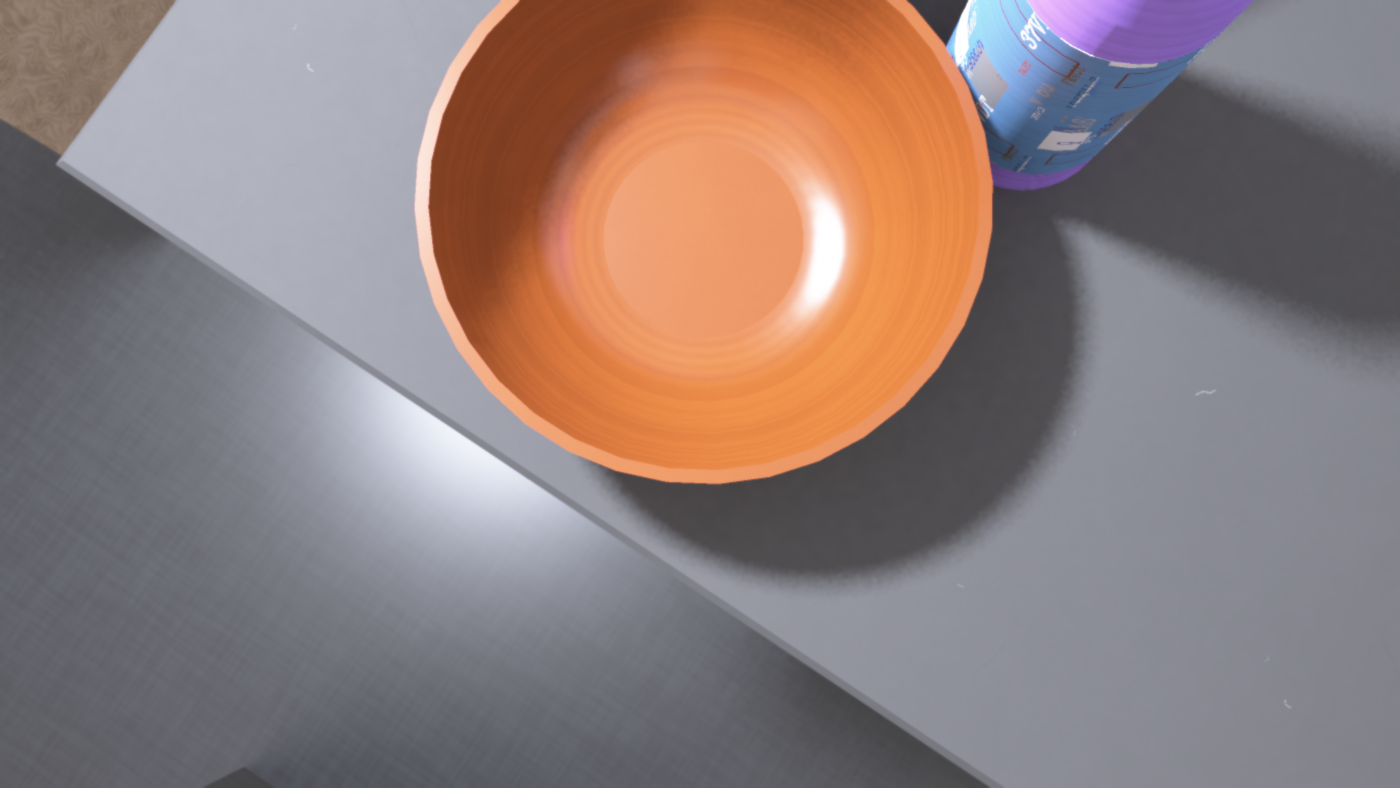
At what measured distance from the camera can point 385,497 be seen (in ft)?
3.530

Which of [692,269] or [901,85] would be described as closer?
[901,85]

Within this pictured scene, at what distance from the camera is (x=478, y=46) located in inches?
11.74

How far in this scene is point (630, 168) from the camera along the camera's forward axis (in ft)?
1.113

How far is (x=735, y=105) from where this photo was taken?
339mm

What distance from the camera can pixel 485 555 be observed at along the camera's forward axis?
42.15 inches

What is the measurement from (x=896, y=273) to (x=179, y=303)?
3.002ft

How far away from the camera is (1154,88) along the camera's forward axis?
0.892 feet

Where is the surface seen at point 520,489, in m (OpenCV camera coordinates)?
(-0.149, 0.079, 1.077)

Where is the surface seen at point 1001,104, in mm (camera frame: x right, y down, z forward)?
(69, -66, 295)

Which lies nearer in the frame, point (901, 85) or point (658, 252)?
point (901, 85)

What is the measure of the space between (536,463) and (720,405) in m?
0.051

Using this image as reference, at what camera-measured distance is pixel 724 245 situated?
0.337m

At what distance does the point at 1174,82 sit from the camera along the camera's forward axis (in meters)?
0.346

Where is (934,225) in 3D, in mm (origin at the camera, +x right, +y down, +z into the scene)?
(56, -41, 313)

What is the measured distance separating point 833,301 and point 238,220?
15.7cm

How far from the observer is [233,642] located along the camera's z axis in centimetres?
106.2

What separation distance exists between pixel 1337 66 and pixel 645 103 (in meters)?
0.185

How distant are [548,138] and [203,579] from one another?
33.65 inches

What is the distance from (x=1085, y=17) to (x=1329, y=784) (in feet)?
0.678
